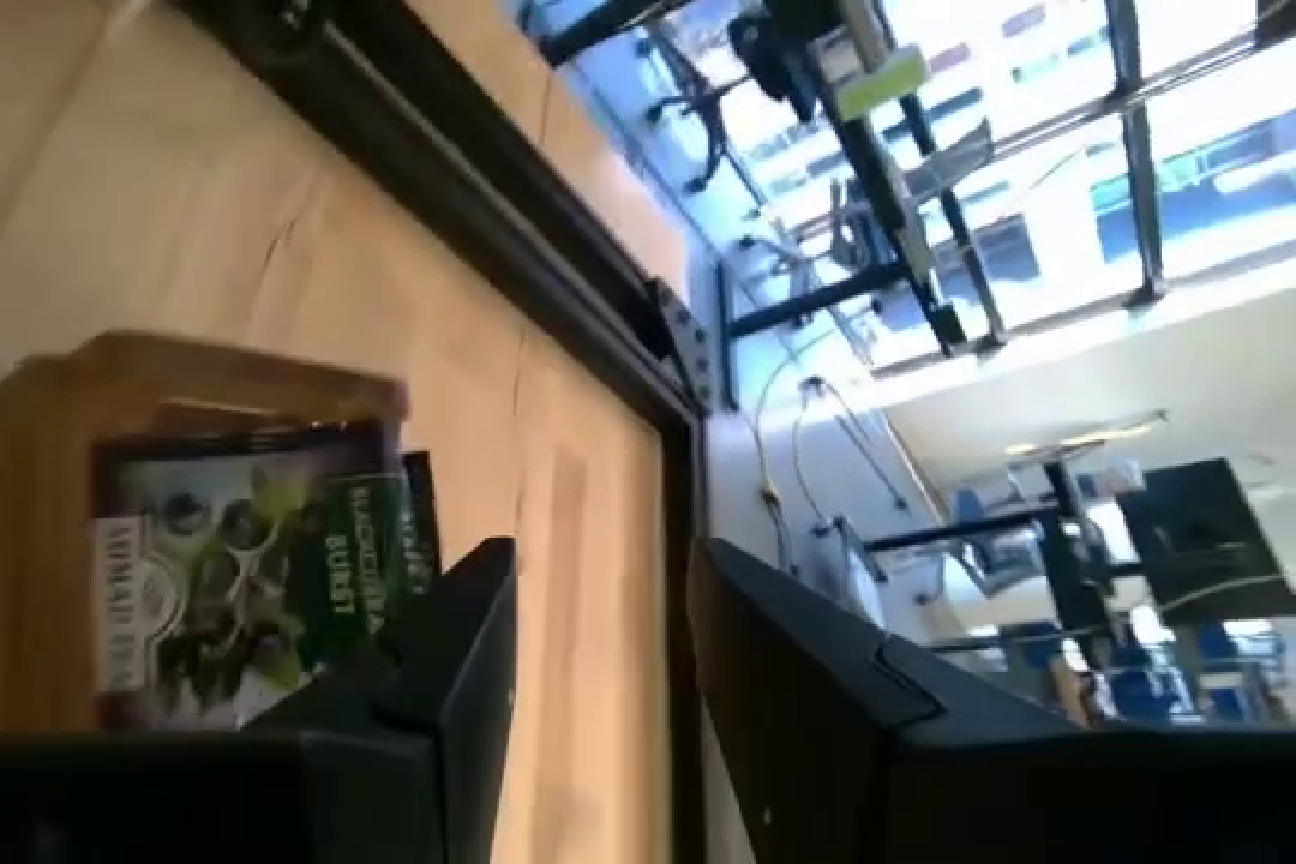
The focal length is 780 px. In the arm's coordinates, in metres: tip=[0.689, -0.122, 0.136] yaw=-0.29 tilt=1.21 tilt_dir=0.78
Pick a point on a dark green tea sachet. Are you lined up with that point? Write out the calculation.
Dark green tea sachet: pixel (253, 577)
Going straight down, the gripper lands at: (168, 707)
Error right in the picture ≈ -0.017 m (measured in the arm's xy plane; from this camera angle, the point appears right of the landing spot)
Error up in the picture ≈ 0.009 m
Picture right, in the arm's axes = (cos(yaw), sin(yaw)) = (cos(-0.29), sin(-0.29)) = (0.958, -0.286)
Picture up, in the arm's axes = (-sin(yaw), cos(yaw)) = (0.286, 0.958)
Move = error right × picture right + error up × picture up = -0.017 × (0.958, -0.286) + 0.009 × (0.286, 0.958) = (-0.014, 0.013) m
New position = tip + move = (0.689, -0.122) + (-0.014, 0.013) = (0.675, -0.109) m
Length of the move = √((-0.014)² + 0.013²) = 0.019 m
Lined up (within 0.02 m)? 0.019 < 0.02, so yes
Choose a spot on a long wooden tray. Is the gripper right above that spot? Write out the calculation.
Long wooden tray: pixel (46, 411)
Going straight down, the gripper lands at: (168, 707)
Error right in the picture ≈ -0.054 m
Error up in the picture ≈ 0.029 m
Picture right, in the arm's axes = (cos(yaw), sin(yaw)) = (cos(-0.29), sin(-0.29)) = (0.958, -0.286)
Picture up, in the arm's axes = (-sin(yaw), cos(yaw)) = (0.286, 0.958)
Move = error right × picture right + error up × picture up = -0.054 × (0.958, -0.286) + 0.029 × (0.286, 0.958) = (-0.043, 0.043) m
New position = tip + move = (0.689, -0.122) + (-0.043, 0.043) = (0.646, -0.079) m
Length of the move = √((-0.043)² + 0.043²) = 0.061 m
Lined up (within 0.02 m)? 0.061 ≥ 0.02, so no
